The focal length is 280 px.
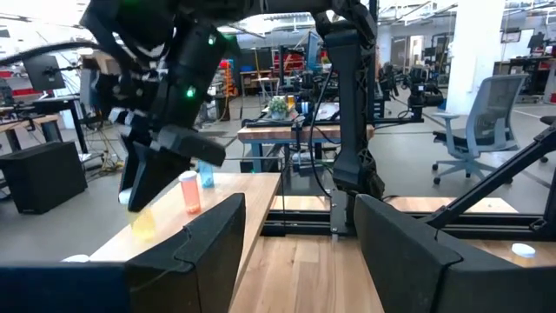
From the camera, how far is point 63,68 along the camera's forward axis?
11.461 feet

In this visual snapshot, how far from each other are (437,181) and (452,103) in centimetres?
209.2

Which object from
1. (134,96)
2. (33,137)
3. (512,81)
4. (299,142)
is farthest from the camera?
(33,137)

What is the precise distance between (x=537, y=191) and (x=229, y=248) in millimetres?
3090

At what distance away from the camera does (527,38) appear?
4.466m

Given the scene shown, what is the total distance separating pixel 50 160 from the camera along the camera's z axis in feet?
8.600

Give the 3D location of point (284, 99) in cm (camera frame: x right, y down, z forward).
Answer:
(3.1, -39.6, 188.6)

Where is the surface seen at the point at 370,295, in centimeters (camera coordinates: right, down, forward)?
(14.1, 21.2, 43.5)

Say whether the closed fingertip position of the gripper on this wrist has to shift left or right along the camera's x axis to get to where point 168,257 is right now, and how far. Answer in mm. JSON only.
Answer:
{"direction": "left", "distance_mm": 34}

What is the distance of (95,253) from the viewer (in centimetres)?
34.6

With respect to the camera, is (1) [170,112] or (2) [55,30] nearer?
(1) [170,112]

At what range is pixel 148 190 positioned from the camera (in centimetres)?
27.4

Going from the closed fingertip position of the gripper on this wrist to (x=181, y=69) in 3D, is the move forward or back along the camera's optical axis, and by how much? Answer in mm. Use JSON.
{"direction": "forward", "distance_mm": 156}

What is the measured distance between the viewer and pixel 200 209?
435 millimetres

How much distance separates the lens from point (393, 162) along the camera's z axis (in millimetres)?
3043

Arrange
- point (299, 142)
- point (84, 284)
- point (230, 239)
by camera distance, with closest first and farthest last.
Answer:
point (84, 284) → point (230, 239) → point (299, 142)

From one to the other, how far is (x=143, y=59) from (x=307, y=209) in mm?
490

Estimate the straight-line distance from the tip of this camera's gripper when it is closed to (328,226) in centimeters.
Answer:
51.1

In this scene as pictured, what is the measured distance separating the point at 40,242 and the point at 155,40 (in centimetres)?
264.0

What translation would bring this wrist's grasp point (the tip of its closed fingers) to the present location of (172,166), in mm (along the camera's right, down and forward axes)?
(-119, -11, 174)

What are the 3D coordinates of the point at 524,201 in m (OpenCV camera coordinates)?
(1.901, 0.331, 2.166)

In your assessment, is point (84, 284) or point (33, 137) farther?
point (33, 137)

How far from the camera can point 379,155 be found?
3.276 metres

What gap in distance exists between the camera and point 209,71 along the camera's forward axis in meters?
0.281

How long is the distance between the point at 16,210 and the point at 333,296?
11.163 ft

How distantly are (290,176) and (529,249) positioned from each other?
2.204 metres

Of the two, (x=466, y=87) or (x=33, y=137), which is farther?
(x=466, y=87)
